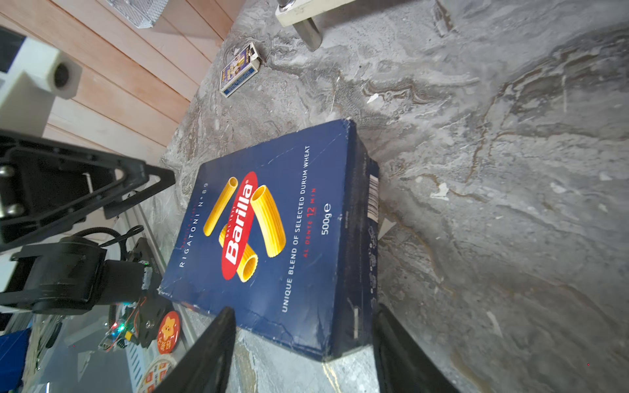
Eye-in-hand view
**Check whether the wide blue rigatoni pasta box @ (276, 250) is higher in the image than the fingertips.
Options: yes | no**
yes

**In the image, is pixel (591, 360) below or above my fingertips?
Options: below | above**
below

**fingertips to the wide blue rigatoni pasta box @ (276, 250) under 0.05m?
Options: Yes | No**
No

